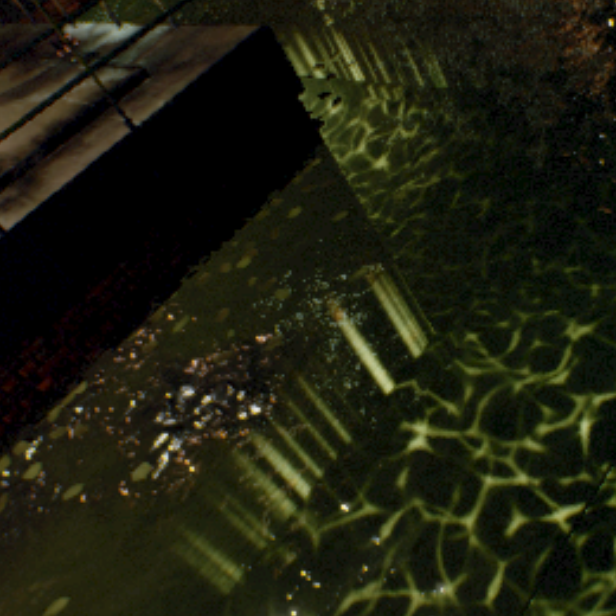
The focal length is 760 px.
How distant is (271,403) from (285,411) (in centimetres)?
22

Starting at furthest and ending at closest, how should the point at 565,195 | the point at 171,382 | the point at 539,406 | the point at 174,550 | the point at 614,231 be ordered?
the point at 565,195
the point at 614,231
the point at 539,406
the point at 174,550
the point at 171,382

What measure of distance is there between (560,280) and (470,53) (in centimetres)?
457

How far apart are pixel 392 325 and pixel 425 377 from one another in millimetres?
814

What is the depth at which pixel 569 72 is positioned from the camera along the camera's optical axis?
36.4 feet

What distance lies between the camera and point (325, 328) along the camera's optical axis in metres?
8.11

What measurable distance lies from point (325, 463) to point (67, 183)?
417 cm

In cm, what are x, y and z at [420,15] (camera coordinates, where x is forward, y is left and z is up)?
(1231, -191, 494)

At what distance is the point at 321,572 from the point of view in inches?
326

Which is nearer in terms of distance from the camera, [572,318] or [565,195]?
[572,318]

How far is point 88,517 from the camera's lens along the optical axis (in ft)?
23.1

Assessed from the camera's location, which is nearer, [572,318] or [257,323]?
[257,323]

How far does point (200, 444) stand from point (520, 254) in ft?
18.0

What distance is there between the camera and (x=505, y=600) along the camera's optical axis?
7.48 m

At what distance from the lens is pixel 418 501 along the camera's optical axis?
8.39 meters

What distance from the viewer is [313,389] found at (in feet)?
27.0

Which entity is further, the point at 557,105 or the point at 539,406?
the point at 557,105

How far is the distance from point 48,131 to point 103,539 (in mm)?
3559

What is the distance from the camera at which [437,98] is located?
527 inches

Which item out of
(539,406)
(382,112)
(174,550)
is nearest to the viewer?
(174,550)

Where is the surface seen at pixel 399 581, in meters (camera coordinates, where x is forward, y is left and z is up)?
(8.00, -0.99, -2.80)

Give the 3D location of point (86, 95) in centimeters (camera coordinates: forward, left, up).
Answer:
(711, 192, 192)

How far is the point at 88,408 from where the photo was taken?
6771 mm
